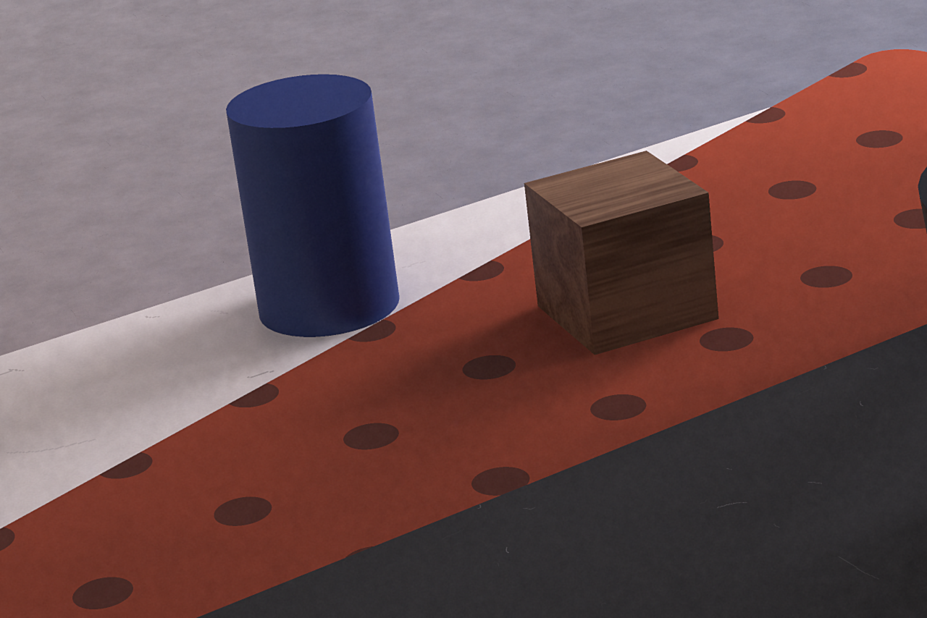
Input: i need the depth for the spot at pixel (909, 197)
[m] Tell me briefly.
Output: Close to 0.883 meters.
Input: Checking: how far is the cylinder at (313, 204) from my camera right now, in m? Tell me briefly.
Output: Close to 0.820 meters.
Input: Tell me the distance from the viewpoint to the block at (622, 251). [m] Tell me briefly.
Output: About 0.793 meters from the camera.
Input: distance camera the spot at pixel (642, 62)
[m] Tell me briefly.
Output: About 3.674 meters from the camera.
Input: What's the distance from my viewpoint to the spot at pixel (426, 171), in m? Answer in a sentence.
Output: That's 3.398 meters.
Input: Along the viewing direction, how far away is the spot at pixel (400, 218), in m? Answer in a sentence.
Output: I'd estimate 3.269 meters.
